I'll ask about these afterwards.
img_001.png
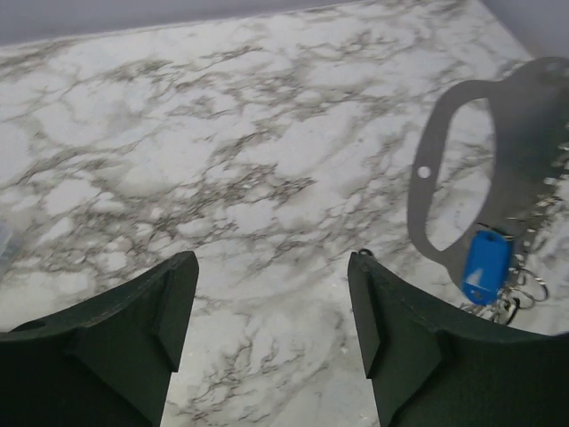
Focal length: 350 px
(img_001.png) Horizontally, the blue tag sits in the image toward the right.
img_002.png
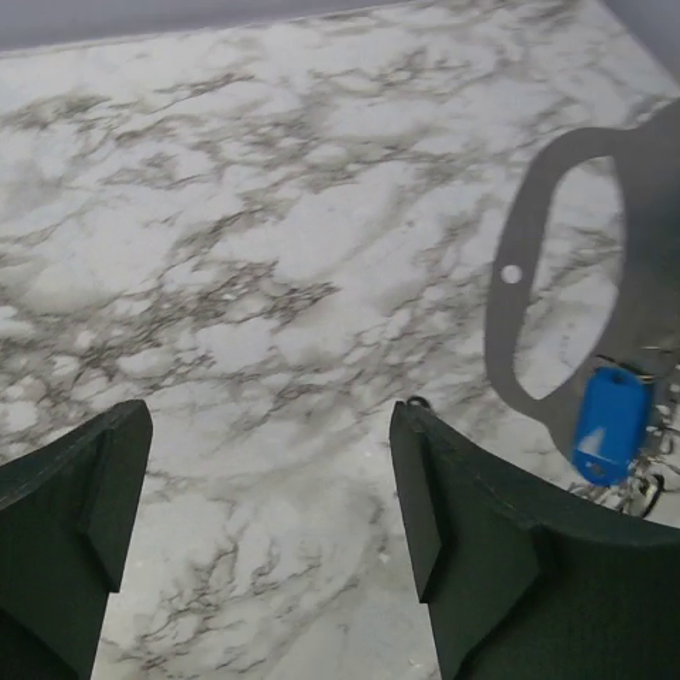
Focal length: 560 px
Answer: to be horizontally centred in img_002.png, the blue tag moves left.
